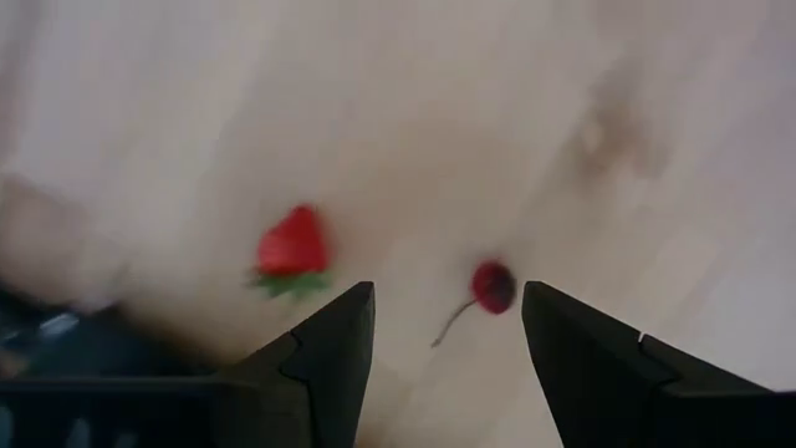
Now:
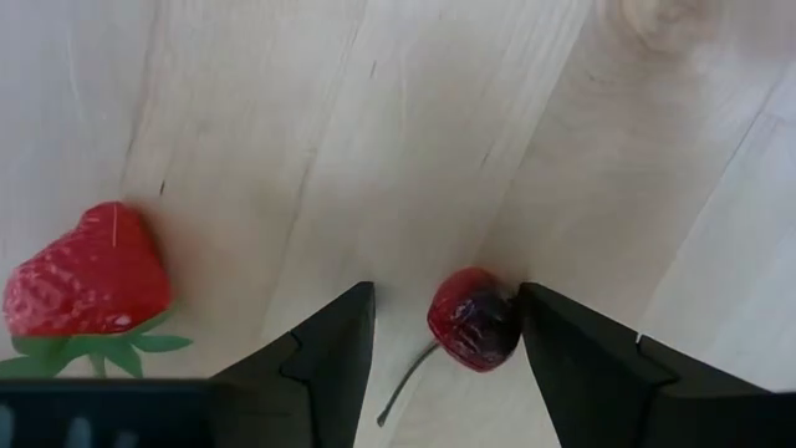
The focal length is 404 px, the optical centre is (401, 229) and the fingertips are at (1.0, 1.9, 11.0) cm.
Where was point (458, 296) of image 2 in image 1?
[486, 276]
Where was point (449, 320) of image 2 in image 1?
[482, 288]
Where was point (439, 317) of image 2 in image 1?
[477, 287]
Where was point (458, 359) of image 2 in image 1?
[484, 309]
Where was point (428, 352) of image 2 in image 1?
[466, 308]
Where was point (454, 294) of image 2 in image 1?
[484, 275]
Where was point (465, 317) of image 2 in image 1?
[490, 286]
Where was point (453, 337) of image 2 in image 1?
[483, 297]
